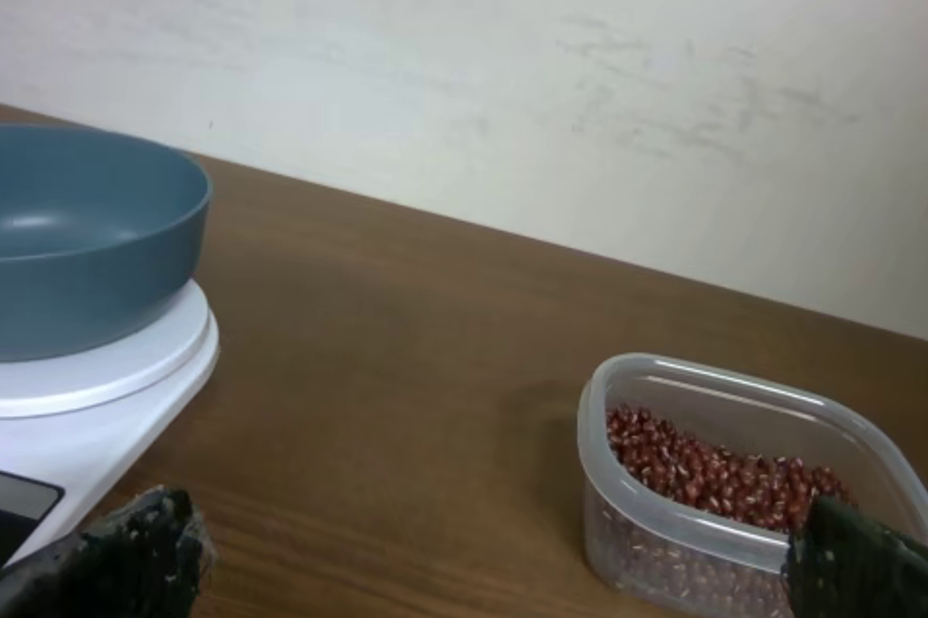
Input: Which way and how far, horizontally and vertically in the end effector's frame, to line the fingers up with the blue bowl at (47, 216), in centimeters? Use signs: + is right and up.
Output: -27.2, -4.1
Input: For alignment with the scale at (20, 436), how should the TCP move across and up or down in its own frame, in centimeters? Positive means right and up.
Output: -20.9, -9.7
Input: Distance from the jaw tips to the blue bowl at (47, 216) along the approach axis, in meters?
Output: 0.281
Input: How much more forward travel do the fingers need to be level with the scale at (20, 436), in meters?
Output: 0.145
